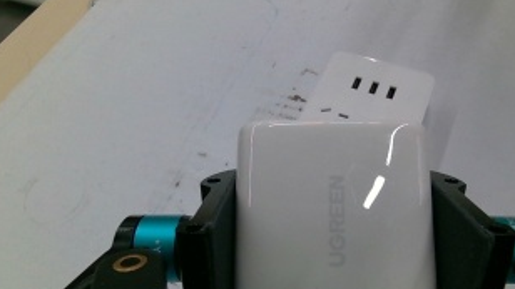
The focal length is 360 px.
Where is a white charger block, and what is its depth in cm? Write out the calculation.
Pixel: (336, 269)
Edge pixels: (238, 228), (432, 228)
Size in pixels = 432 - 238 = 194 px
True size ≈ 4.1 cm
Depth = focal length · true size / size in pixels = 360 · 4.1 / 194 = 7.6 cm
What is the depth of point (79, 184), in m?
0.291
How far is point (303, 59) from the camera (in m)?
0.338
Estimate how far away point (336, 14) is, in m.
0.363
